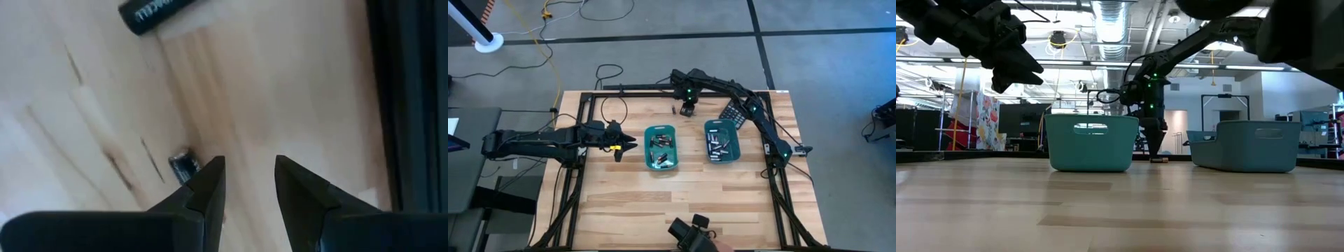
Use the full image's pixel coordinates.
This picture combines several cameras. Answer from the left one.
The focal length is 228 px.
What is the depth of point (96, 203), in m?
0.13
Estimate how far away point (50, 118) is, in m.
0.12
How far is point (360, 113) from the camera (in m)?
0.12
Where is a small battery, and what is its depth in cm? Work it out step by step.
Position in the image: (183, 166)
Edge pixels: (173, 172), (196, 159)
Size in the image = √((196 - 173)² + (172 - 159)²) = 26 px
True size ≈ 1.4 cm
Depth = focal length · true size / size in the image = 228 · 1.4 / 26 = 12.3 cm
